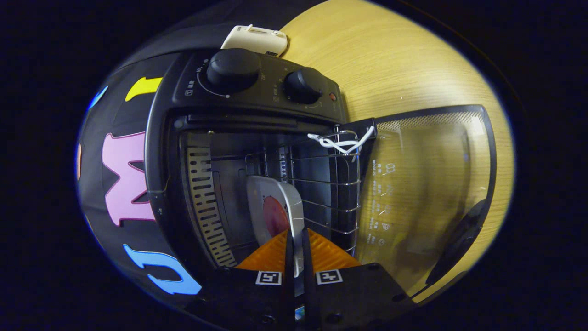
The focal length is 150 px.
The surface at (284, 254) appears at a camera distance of 3.8 in.
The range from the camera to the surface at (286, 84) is 3.9 in.
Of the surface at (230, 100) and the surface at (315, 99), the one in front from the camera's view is the surface at (230, 100).
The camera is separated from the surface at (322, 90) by 4.1 in.
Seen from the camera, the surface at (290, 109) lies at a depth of 4.0 in.
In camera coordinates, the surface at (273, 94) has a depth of 3.7 in.
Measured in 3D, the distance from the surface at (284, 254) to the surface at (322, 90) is 5.9 in.
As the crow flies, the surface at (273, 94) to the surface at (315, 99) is 1.4 in.
